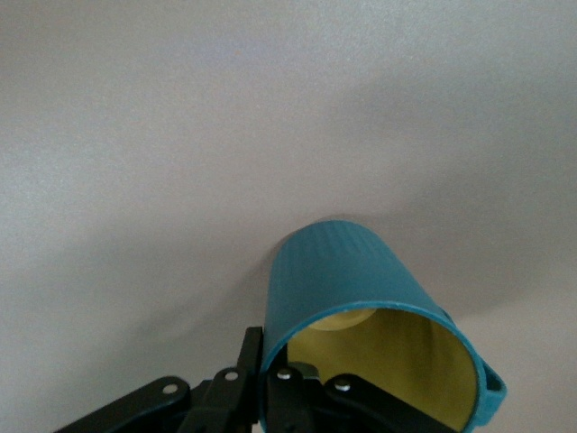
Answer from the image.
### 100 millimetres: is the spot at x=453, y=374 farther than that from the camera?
yep

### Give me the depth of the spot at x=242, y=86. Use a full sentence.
The range from the camera to the spot at x=242, y=86 is 191 millimetres.

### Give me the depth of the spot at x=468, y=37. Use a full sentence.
The spot at x=468, y=37 has a depth from the camera of 187 millimetres.

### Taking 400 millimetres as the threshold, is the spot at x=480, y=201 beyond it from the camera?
nope

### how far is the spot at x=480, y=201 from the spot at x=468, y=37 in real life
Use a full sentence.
The direct distance between the spot at x=468, y=37 and the spot at x=480, y=201 works out to 93 millimetres.

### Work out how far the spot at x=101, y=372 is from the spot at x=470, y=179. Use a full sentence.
Taking depth into account, the spot at x=101, y=372 and the spot at x=470, y=179 are 269 millimetres apart.

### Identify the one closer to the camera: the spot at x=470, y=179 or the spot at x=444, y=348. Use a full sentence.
In this photo, of the spot at x=470, y=179 and the spot at x=444, y=348, the one closer to the camera is the spot at x=444, y=348.

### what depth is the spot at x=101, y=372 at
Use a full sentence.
Along the camera's viewing axis, the spot at x=101, y=372 is 233 millimetres out.

